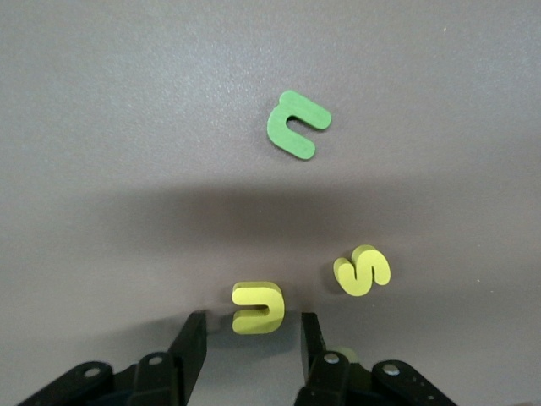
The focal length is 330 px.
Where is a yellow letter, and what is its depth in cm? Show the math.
Location: (248, 293)
Opposite edges: (258, 282), (258, 333)
Span in the image = 333 - 282 = 51 px
True span ~ 2.5 cm
Distance from the camera = focal length * true span / span in the image = 330 * 2.5 / 51 = 16.2 cm
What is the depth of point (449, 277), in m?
0.166
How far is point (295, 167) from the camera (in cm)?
14.9
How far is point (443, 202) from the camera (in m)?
0.159
